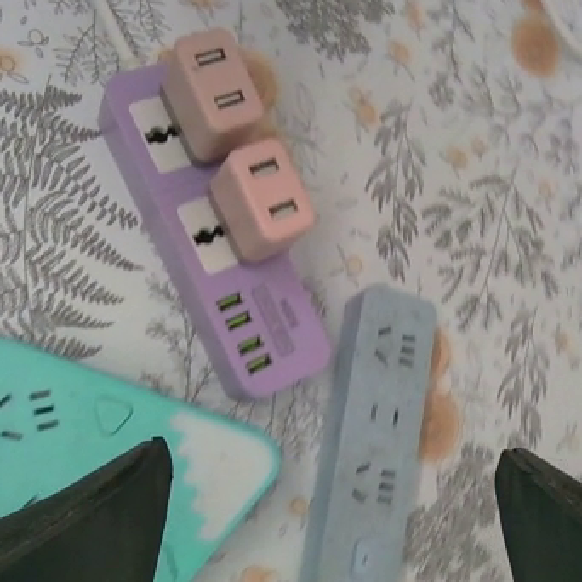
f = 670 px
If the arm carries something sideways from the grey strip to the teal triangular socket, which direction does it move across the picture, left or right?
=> left
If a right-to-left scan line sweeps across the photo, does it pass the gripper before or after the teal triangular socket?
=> before
